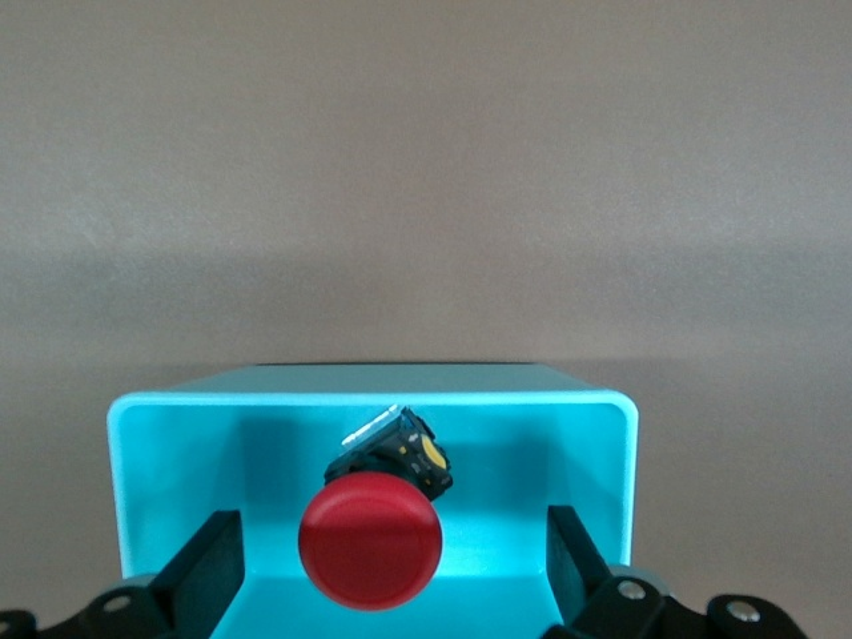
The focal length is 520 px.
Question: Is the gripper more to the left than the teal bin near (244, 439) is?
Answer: no

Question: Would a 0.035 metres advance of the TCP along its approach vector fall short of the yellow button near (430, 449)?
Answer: no

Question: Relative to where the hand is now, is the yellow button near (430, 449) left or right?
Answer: Compared with the jaws, the yellow button near (430, 449) is off to the right.

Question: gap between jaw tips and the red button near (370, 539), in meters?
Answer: Measured from the fingertips, the red button near (370, 539) is 0.021 metres away.

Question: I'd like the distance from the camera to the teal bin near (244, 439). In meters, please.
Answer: The depth of the teal bin near (244, 439) is 0.221 metres.

